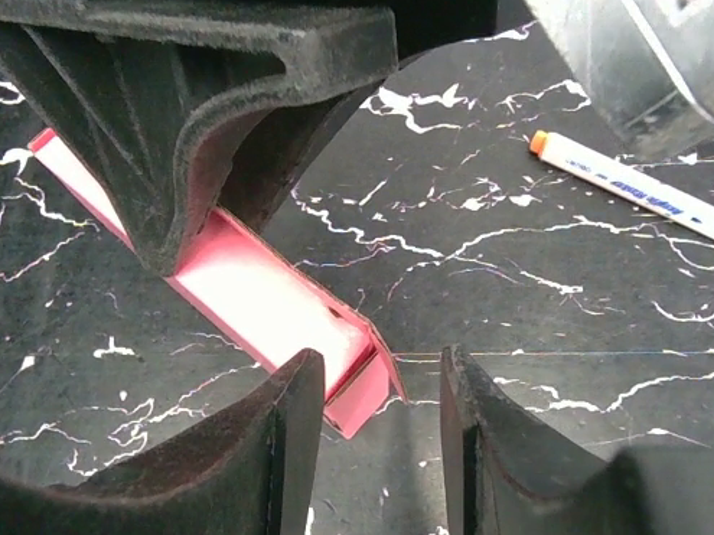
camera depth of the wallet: not found
distant one of the orange-tipped pen, pixel <16, 48>: the orange-tipped pen
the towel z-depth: towel not found
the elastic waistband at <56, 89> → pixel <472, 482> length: elastic waistband not visible
pixel <258, 251> depth from viewpoint: 18.4 cm
